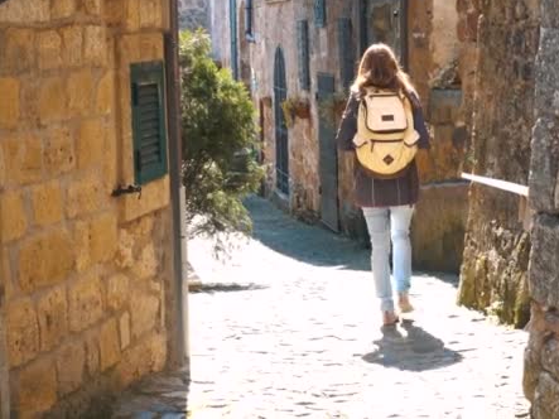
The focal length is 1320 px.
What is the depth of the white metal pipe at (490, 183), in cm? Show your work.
Endpoints: (461, 173), (529, 192)
Real size ≈ 31.3 cm
Size in pixels = √((529 - 461)² + (192 - 173)²) = 71 px
Distance = focal length × real size / size in pixels = 1320 × 31.3 / 71 = 581.9 cm
